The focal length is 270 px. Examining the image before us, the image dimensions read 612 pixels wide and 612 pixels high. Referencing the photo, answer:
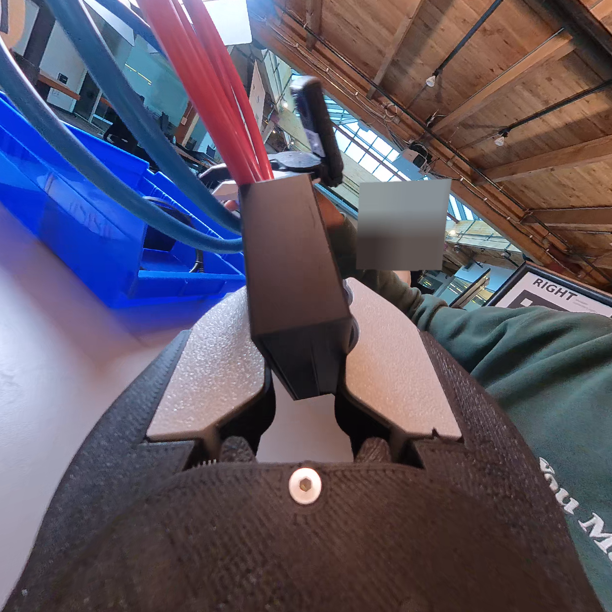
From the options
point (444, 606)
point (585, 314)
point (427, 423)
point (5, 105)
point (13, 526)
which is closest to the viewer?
point (444, 606)

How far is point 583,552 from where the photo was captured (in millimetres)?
194

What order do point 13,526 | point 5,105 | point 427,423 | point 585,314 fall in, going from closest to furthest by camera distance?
point 427,423
point 13,526
point 5,105
point 585,314

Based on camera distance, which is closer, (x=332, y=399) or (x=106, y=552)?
(x=106, y=552)

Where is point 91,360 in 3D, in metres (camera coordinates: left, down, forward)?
(0.166, 0.042, 0.213)

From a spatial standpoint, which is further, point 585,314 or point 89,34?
point 585,314

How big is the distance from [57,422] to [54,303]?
0.124 m

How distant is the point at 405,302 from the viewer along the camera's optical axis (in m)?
0.478

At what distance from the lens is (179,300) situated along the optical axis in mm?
329

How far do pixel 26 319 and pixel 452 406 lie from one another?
28.8 centimetres

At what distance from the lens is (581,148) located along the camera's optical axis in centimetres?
312.8

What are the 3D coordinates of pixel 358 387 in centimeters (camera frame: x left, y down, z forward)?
(-1.4, 2.2, 7.4)

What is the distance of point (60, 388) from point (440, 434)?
0.229 m

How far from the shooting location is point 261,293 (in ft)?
0.230

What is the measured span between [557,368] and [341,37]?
531.4 cm

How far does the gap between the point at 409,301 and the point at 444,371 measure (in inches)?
16.80

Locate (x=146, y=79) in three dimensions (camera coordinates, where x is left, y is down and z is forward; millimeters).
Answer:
(2616, -3716, 4404)

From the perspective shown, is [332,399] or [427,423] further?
[332,399]

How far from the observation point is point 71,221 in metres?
0.269

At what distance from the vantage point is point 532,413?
0.290 m

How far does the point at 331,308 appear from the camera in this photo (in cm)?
6.7

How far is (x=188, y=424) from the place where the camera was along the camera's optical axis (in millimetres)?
65

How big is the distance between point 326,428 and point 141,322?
0.235 metres
